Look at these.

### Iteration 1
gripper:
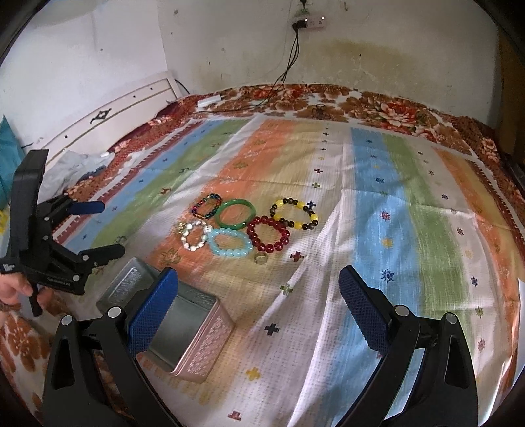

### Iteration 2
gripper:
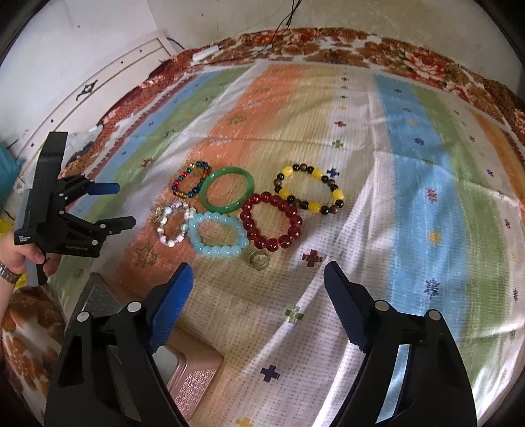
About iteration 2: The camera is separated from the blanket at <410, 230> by 176 mm.
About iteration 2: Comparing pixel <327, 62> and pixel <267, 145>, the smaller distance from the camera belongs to pixel <267, 145>.

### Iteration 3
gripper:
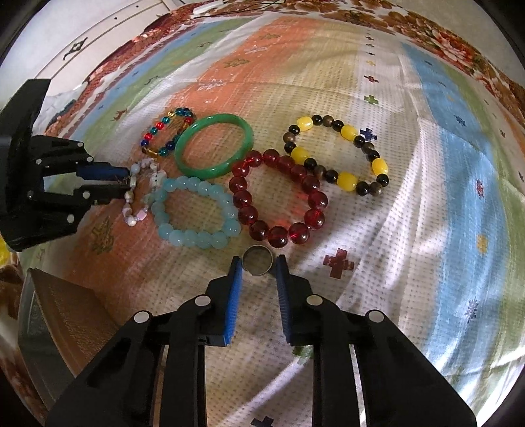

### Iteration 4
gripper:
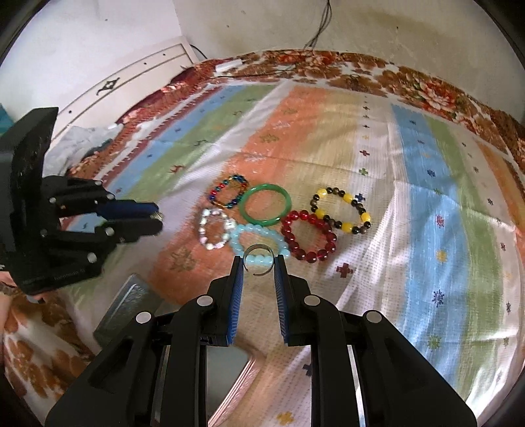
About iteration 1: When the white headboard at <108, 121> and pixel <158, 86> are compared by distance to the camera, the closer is the white headboard at <108, 121>.
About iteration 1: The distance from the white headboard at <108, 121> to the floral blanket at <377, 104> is 1340 mm.
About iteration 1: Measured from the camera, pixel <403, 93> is 681 mm away.
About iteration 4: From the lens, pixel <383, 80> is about 543 mm away.
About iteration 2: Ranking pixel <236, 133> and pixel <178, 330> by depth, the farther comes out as pixel <236, 133>.
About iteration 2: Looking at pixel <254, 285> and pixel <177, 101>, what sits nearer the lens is pixel <254, 285>.
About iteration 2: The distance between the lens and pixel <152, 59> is 780 mm.
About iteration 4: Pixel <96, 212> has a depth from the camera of 131 mm.
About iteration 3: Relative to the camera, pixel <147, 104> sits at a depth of 217 mm.
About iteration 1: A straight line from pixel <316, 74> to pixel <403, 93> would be 462 mm long.
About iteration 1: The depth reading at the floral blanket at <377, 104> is 695 mm.
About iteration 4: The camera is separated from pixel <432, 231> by 207 mm.
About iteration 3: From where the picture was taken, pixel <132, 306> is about 115 mm away.
